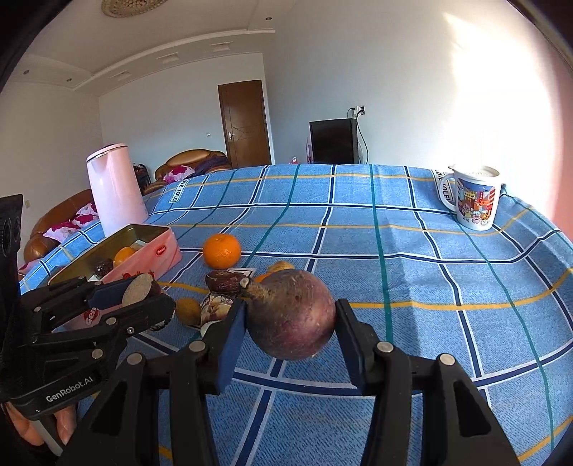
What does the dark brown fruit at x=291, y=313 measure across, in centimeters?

4.3 cm

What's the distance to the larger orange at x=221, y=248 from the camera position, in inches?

9.6 in

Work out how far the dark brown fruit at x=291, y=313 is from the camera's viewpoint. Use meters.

0.095 m

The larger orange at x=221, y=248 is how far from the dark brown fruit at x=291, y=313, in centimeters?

17.0 cm

